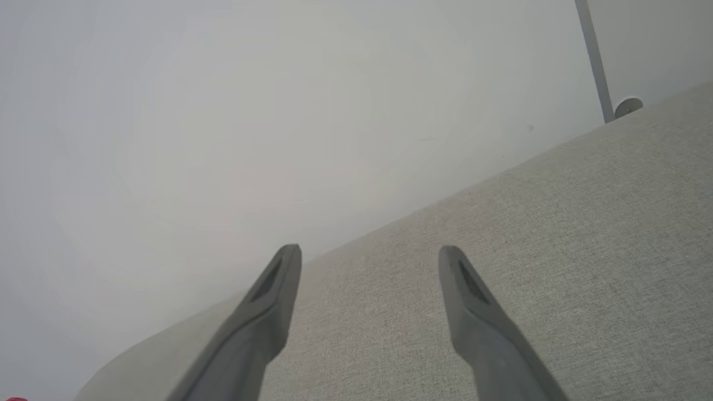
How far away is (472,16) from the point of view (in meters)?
0.445

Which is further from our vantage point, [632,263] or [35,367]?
[35,367]

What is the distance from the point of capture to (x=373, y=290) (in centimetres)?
33.8

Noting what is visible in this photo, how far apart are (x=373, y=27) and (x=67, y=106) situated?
19.53 inches

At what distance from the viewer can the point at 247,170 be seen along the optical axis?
23.08 inches

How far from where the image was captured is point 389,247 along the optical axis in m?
0.384

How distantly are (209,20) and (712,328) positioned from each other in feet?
1.895

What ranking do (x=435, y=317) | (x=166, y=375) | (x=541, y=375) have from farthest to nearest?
(x=166, y=375) > (x=435, y=317) > (x=541, y=375)

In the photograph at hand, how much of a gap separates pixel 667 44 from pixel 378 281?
553 millimetres

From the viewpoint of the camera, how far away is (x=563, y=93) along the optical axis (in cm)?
48.7

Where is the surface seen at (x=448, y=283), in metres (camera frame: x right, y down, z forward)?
(0.025, 0.022, 0.092)

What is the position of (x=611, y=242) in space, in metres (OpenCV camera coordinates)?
(0.177, 0.029, 0.234)

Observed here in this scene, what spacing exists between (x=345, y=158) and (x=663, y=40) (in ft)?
1.656

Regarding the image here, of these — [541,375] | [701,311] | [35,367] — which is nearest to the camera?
[541,375]

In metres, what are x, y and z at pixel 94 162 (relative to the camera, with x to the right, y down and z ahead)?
(-0.451, -0.065, 0.595)

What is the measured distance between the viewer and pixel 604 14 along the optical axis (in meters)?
0.463

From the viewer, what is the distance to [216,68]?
0.500 m

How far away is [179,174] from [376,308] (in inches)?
17.77

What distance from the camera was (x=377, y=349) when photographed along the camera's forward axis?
0.276 metres

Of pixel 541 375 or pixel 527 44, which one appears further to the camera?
pixel 527 44

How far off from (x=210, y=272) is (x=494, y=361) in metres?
0.729

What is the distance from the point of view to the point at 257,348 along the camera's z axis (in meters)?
0.078

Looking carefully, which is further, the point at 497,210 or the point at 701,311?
the point at 497,210
